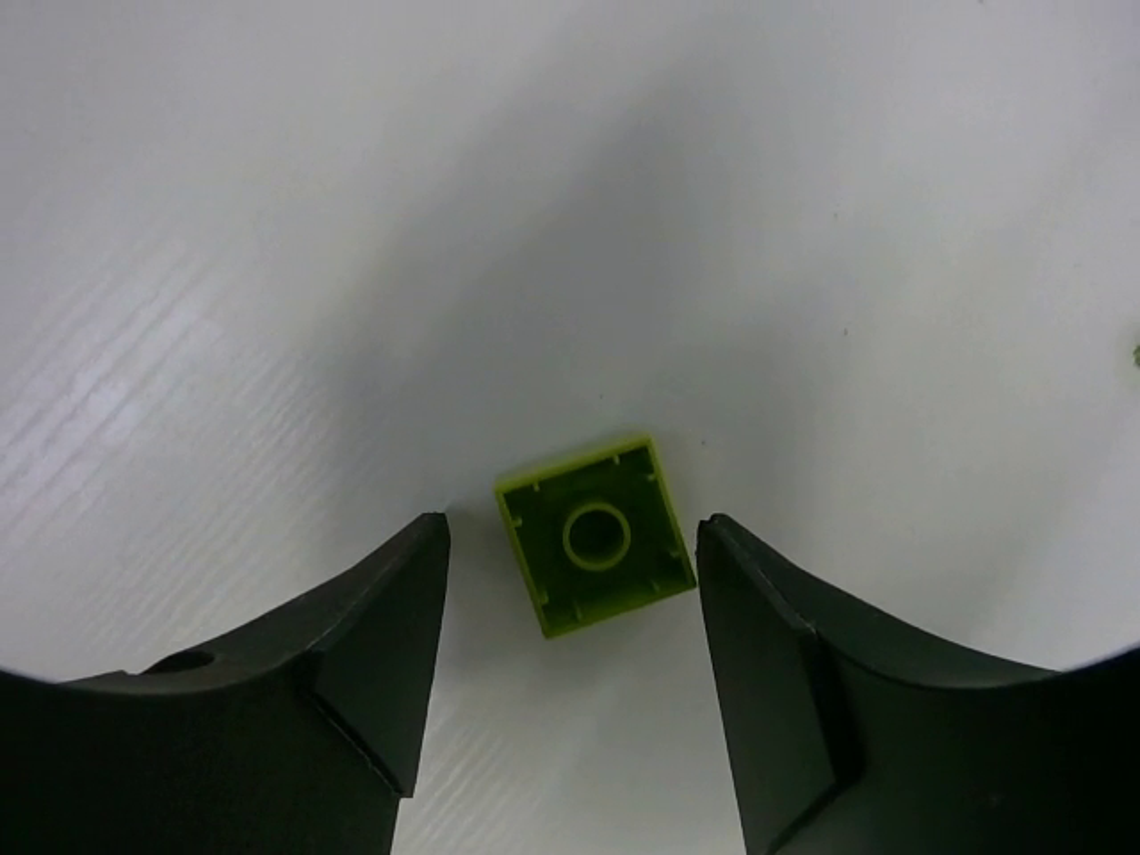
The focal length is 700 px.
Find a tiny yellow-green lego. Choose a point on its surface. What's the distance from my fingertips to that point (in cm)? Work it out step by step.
Where the fingertips would meet: pixel (569, 538), depth ≈ 14.9 cm
Tiny yellow-green lego: pixel (592, 521), depth ≈ 13.9 cm
Forward = object depth − fingertip depth = 13.9 − 14.9 = -1.0 cm
Right of the fingertips ≈ 0.5 cm
Down from the fingertips ≈ -0.5 cm
Distance = √(forward² + right² + down²) = √((-1.0)² + 0.5² + (-0.5)²) = 1.2 cm
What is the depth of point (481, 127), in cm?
14.5
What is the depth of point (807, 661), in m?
0.079
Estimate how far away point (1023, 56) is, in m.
0.157
